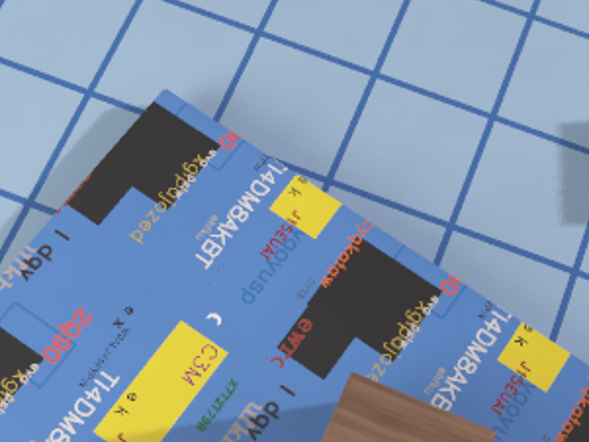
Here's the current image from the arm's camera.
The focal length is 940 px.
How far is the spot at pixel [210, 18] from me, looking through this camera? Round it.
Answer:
32 centimeters
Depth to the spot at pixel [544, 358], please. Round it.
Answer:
26 centimeters
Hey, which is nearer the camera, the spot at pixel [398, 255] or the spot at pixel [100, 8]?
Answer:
the spot at pixel [398, 255]
